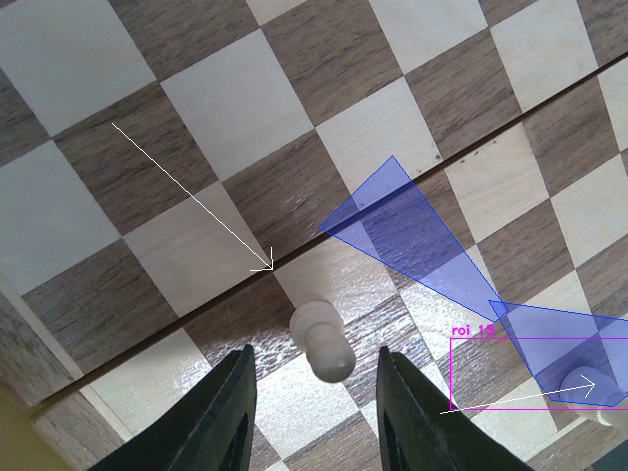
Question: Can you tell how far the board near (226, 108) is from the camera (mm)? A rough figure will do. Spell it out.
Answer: one hundred four millimetres

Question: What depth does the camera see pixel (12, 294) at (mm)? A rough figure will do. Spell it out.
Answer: one hundred two millimetres

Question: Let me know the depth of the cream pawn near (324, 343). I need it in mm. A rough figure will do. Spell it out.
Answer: ninety-eight millimetres

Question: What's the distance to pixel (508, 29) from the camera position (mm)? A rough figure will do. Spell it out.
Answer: one hundred sixteen millimetres

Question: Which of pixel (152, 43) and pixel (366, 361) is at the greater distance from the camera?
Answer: pixel (366, 361)

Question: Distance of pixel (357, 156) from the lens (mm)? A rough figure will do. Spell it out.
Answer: one hundred thirteen millimetres

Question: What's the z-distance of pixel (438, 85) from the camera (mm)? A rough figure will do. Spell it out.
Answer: one hundred fourteen millimetres

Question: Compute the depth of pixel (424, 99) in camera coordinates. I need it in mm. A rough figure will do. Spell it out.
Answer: one hundred fourteen millimetres

